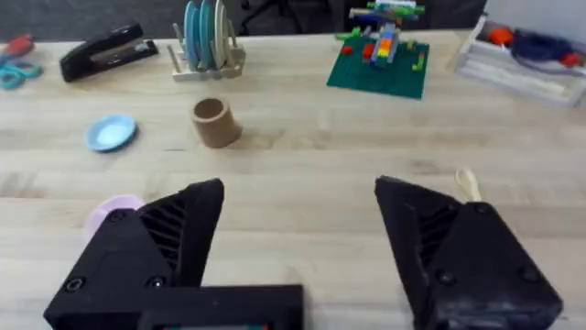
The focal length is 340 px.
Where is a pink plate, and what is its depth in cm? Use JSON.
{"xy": [123, 201], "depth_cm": 46.0}
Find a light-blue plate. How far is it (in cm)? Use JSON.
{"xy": [111, 132], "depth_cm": 55.2}
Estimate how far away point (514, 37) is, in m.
0.57
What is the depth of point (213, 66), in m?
0.61
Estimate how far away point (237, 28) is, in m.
2.35
